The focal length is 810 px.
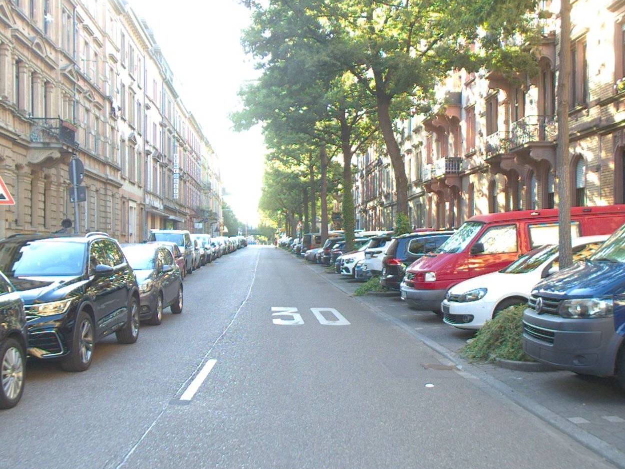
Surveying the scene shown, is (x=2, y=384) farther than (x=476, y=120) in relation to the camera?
No

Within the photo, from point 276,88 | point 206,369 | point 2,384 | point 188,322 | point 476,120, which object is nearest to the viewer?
point 2,384

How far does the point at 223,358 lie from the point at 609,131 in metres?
18.6

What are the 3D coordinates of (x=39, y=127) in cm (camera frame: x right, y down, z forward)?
(-1086, -408, 3200)

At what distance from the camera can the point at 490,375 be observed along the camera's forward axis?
31.5 feet

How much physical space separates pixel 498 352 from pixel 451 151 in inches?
1505

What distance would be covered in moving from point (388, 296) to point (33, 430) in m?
16.1

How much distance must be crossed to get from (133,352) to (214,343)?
1406 mm

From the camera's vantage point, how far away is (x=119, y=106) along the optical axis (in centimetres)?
5033

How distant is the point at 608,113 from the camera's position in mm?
25724

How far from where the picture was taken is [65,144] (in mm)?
30569

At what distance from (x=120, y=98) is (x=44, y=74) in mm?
17793

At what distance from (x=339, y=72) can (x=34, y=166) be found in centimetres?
1380

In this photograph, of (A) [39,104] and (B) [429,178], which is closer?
(A) [39,104]

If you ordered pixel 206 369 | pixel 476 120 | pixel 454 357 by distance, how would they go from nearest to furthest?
pixel 206 369 < pixel 454 357 < pixel 476 120

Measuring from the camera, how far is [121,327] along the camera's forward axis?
11448 mm

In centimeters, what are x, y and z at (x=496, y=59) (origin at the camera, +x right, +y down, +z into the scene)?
(499, -453, 2217)

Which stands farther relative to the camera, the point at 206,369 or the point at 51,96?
the point at 51,96

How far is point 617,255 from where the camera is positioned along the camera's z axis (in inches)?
331

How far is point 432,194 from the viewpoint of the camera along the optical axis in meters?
52.1

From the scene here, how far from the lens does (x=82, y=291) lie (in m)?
9.72

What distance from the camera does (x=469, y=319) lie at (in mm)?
12716

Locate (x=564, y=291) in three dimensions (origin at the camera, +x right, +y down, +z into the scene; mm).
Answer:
(2546, 549, 8236)
